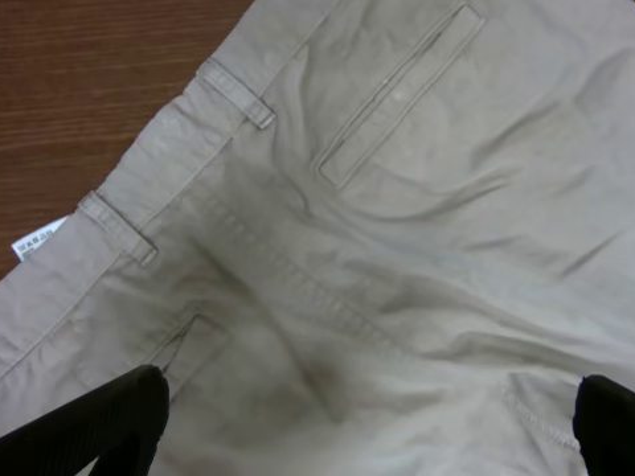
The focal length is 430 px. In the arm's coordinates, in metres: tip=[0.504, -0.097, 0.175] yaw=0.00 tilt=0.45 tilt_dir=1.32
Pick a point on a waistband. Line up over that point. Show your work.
Waistband: at (148, 172)
Where the gripper would land: (338, 284)
Error right in the picture ~ -0.118 m
Error up in the picture ~ 0.071 m
Picture right, in the arm's axes = (cos(yaw), sin(yaw)) = (cos(0.00), sin(0.00)) = (1.000, 0.000)
Picture up, in the arm's axes = (-sin(yaw), cos(yaw)) = (0.000, 1.000)
Move = error right * picture right + error up * picture up = -0.118 * (1.000, 0.000) + 0.071 * (0.000, 1.000) = (-0.118, 0.071) m
Target = tip + move = (0.504, -0.097) + (-0.118, 0.071) = (0.386, -0.026) m
Distance to move = sqrt((-0.118)**2 + 0.071**2) = 0.138 m
Already lined up (within 0.02 m)? 0.138 >= 0.02, so no
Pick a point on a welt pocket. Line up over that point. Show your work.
Welt pocket: at (400, 93)
Where the gripper would land: (338, 284)
Error right in the picture ~ 0.041 m
Error up in the picture ~ 0.129 m
Picture right, in the arm's axes = (cos(yaw), sin(yaw)) = (cos(0.00), sin(0.00)) = (1.000, 0.000)
Picture up, in the arm's axes = (-sin(yaw), cos(yaw)) = (0.000, 1.000)
Move = error right * picture right + error up * picture up = 0.041 * (1.000, 0.000) + 0.129 * (0.000, 1.000) = (0.041, 0.129) m
Target = tip + move = (0.504, -0.097) + (0.041, 0.129) = (0.545, 0.032) m
Distance to move = sqrt(0.041**2 + 0.129**2) = 0.135 m
Already lined up (within 0.02 m)? 0.135 >= 0.02, so no
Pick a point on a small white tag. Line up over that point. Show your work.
Small white tag: at (39, 242)
Where the gripper would land: (338, 284)
Error right in the picture ~ -0.182 m
Error up in the picture ~ 0.028 m
Picture right, in the arm's axes = (cos(yaw), sin(yaw)) = (cos(0.00), sin(0.00)) = (1.000, 0.000)
Picture up, in the arm's axes = (-sin(yaw), cos(yaw)) = (0.000, 1.000)
Move = error right * picture right + error up * picture up = -0.182 * (1.000, 0.000) + 0.028 * (0.000, 1.000) = (-0.182, 0.028) m
Target = tip + move = (0.504, -0.097) + (-0.182, 0.028) = (0.322, -0.069) m
Distance to move = sqrt((-0.182)**2 + 0.028**2) = 0.184 m
Already lined up (within 0.02 m)? 0.184 >= 0.02, so no
